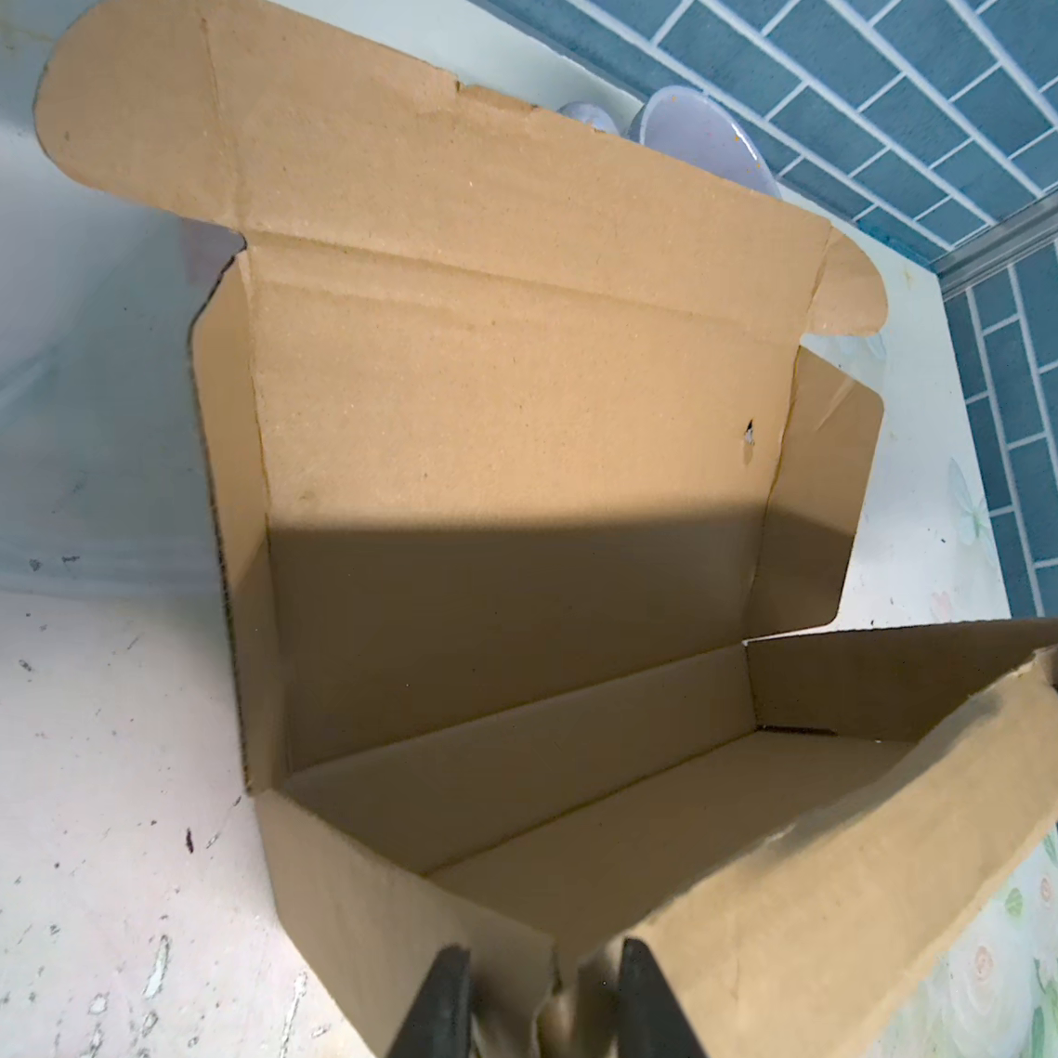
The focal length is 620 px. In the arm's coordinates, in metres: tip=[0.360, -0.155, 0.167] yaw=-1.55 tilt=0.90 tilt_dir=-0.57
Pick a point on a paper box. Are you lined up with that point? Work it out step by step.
Paper box: pixel (539, 454)
Where the gripper would land if lowered straight down: (541, 951)
Offset right in the image: about 0.075 m
Offset up in the image: about 0.139 m
Image right, in the arm's axes = (cos(yaw), sin(yaw)) = (cos(-1.55), sin(-1.55)) = (0.021, -1.000)
Image up, in the arm's axes = (-sin(yaw), cos(yaw)) = (1.000, 0.021)
Move = offset right * image right + offset up * image up = 0.075 * (0.021, -1.000) + 0.139 * (1.000, 0.021) = (0.141, -0.072) m
Goal = tip + move = (0.360, -0.155) + (0.141, -0.072) = (0.501, -0.227) m
Distance to move = sqrt(0.141^2 + (-0.072)^2) = 0.158 m
Lined up (within 0.02 m)? 0.158 >= 0.02, so no
